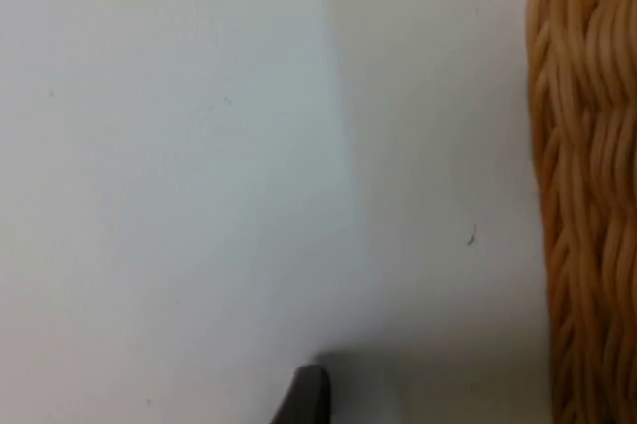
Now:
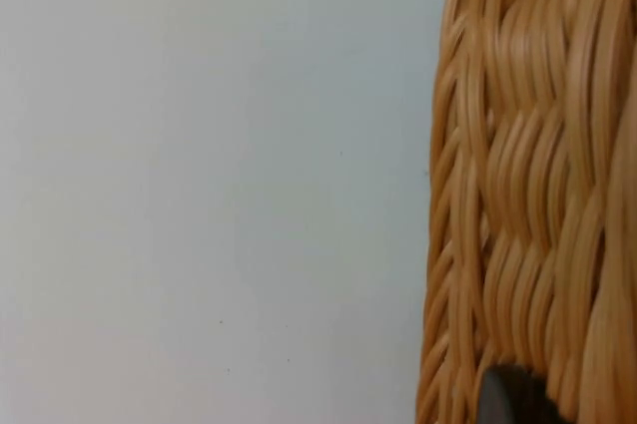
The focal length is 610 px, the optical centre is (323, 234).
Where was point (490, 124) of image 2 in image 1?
moved
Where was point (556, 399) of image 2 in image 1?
on the gripper
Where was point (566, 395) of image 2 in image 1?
moved
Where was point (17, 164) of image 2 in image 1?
out of view
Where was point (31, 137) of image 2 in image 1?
out of view
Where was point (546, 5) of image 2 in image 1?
moved
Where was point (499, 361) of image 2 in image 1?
moved
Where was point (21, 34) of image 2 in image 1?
out of view
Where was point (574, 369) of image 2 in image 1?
moved
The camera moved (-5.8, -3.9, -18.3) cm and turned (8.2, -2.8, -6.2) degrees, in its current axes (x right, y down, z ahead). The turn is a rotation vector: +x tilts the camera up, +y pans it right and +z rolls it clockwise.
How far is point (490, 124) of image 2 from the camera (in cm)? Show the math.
Match in image 1: it moved, so can't triangulate
Depth by eye ~ 12.8 cm
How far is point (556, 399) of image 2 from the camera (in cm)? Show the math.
Match in image 1: it moves with the camera, so can't triangulate
Depth by eye ~ 10.1 cm
